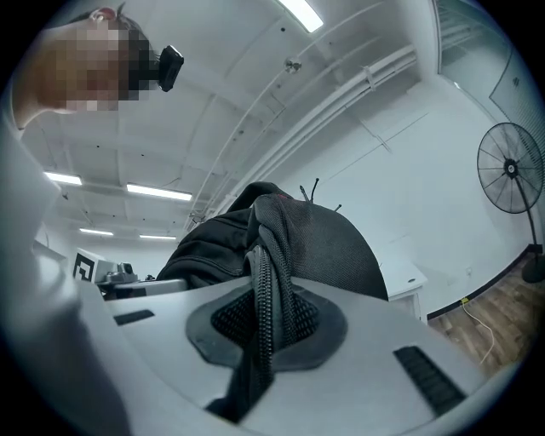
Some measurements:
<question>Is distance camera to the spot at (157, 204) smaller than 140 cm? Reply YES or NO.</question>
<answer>NO.</answer>
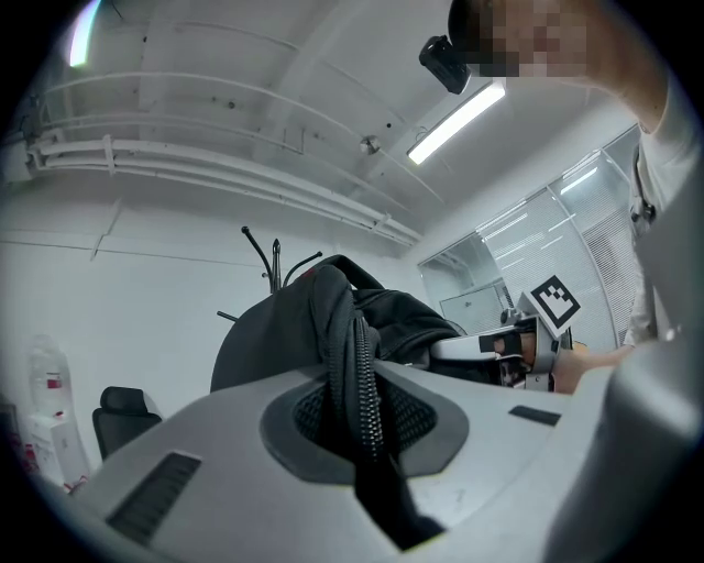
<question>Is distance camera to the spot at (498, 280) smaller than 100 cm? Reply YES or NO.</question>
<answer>NO.</answer>
